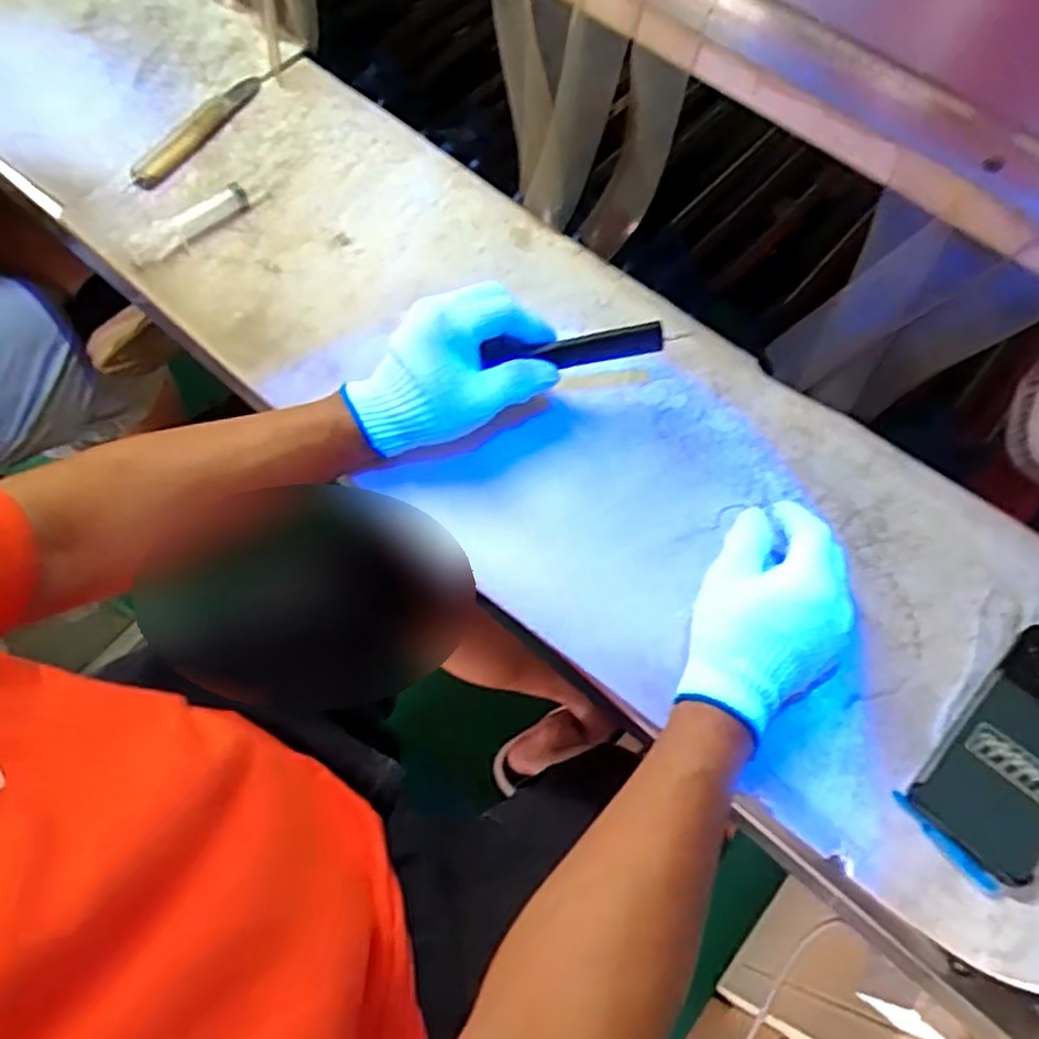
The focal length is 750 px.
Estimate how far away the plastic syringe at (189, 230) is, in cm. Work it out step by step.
Opposite edges: (130, 256), (247, 194)
Physical size ≈ 11.5 cm
Apparent size = √((247 − 130)² + (256 − 194)²) = 132 px
Distance = focal length × physical size ÷ apparent size = 750 × 11.5 ÷ 132 = 65.3 cm
